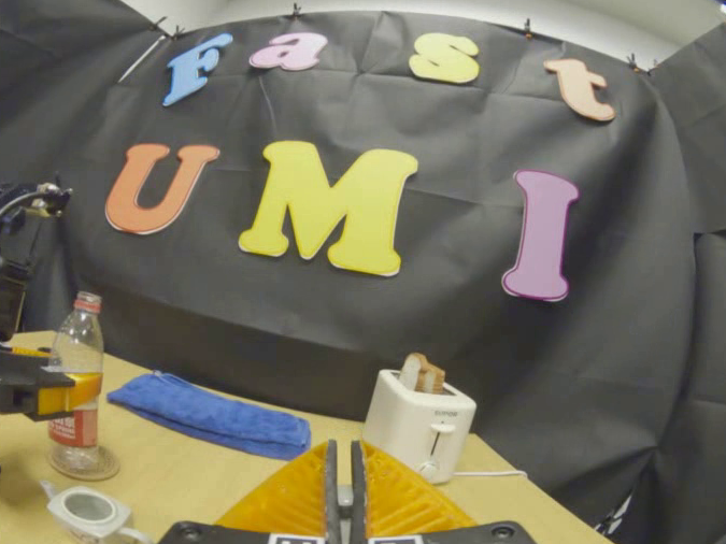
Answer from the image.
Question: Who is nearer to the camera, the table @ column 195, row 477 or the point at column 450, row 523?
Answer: point at column 450, row 523

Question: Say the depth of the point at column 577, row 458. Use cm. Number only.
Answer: 54.5

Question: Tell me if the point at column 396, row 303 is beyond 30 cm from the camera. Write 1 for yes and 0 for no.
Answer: 1

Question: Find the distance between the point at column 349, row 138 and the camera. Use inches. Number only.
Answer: 30.2

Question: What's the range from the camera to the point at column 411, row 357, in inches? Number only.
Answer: 22.5

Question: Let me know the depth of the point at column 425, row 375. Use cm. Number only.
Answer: 53.0

